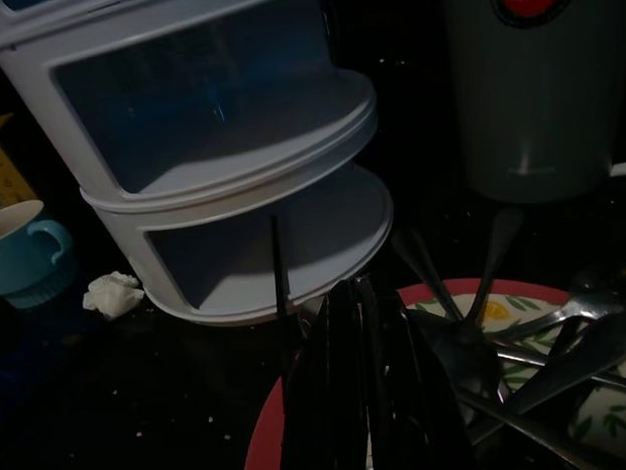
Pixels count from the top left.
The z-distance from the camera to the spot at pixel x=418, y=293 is 0.249 metres.
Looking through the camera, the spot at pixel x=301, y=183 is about 0.239 metres away.
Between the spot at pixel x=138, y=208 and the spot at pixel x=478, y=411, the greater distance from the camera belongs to the spot at pixel x=138, y=208.
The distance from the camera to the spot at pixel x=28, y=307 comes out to 0.384 metres.
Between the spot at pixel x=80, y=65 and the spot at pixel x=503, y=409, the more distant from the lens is the spot at pixel x=80, y=65.
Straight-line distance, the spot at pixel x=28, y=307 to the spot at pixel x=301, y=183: 0.313 metres.
